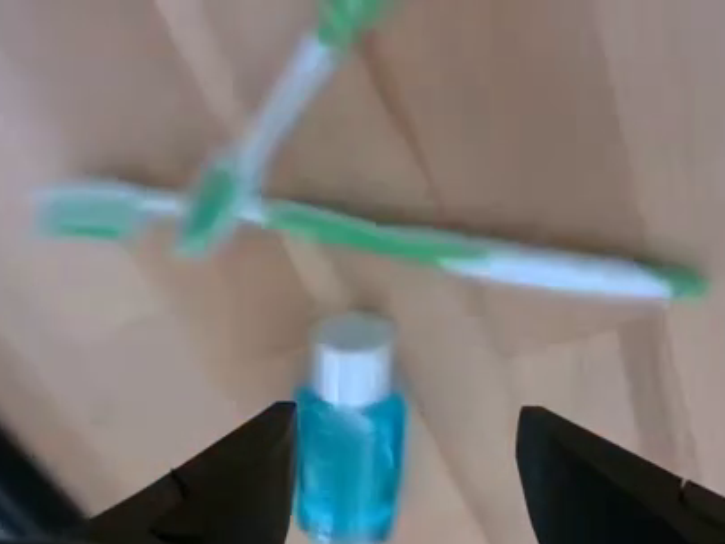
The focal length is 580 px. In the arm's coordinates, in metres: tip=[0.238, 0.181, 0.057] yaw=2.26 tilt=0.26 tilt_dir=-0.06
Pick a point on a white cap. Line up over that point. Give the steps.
White cap: pixel (353, 339)
Going straight down, the gripper lands at: (428, 282)
Offset right in the image ≈ -0.019 m
Offset up in the image ≈ -0.012 m
Image right, in the arm's axes = (cos(yaw), sin(yaw)) = (cos(2.26), sin(2.26)) = (-0.636, 0.772)
Image up, in the arm's axes = (-sin(yaw), cos(yaw)) = (-0.772, -0.636)
Move = offset right × image right + offset up × image up = -0.019 × (-0.636, 0.772) + (-0.012) × (-0.772, -0.636) = (0.021, -0.007) m
Target = tip + move = (0.238, 0.181) + (0.021, -0.007) = (0.259, 0.174) m
Length of the move = √(0.021² + (-0.007)²) = 0.022 m
Already lined up (within 0.02 m)? 0.022 ≥ 0.02, so no
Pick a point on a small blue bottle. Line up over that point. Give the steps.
Small blue bottle: pixel (349, 401)
Going straight down, the gripper lands at: (428, 282)
Offset right in the image ≈ -0.018 m
Offset up in the image ≈ -0.025 m
Image right, in the arm's axes = (cos(yaw), sin(yaw)) = (cos(2.26), sin(2.26)) = (-0.636, 0.772)
Image up, in the arm's axes = (-sin(yaw), cos(yaw)) = (-0.772, -0.636)
Move = offset right × image right + offset up × image up = -0.018 × (-0.636, 0.772) + (-0.025) × (-0.772, -0.636) = (0.031, 0.002) m
Target = tip + move = (0.238, 0.181) + (0.031, 0.002) = (0.269, 0.183) m
Length of the move = √(0.031² + 0.002²) = 0.031 m
Already lined up (within 0.02 m)? 0.031 ≥ 0.02, so no
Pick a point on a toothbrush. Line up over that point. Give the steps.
Toothbrush: pixel (93, 208)
Going straight down, the gripper lands at: (428, 282)
Offset right in the image ≈ -0.095 m
Offset up in the image ≈ 0.019 m
Image right, in the arm's axes = (cos(yaw), sin(yaw)) = (cos(2.26), sin(2.26)) = (-0.636, 0.772)
Image up, in the arm's axes = (-sin(yaw), cos(yaw)) = (-0.772, -0.636)
Move = offset right × image right + offset up × image up = -0.095 × (-0.636, 0.772) + 0.019 × (-0.772, -0.636) = (0.046, -0.085) m
Target = tip + move = (0.238, 0.181) + (0.046, -0.085) = (0.284, 0.096) m
Length of the move = √(0.046² + (-0.085)²) = 0.097 m
Already lined up (within 0.02 m)? 0.097 ≥ 0.02, so no
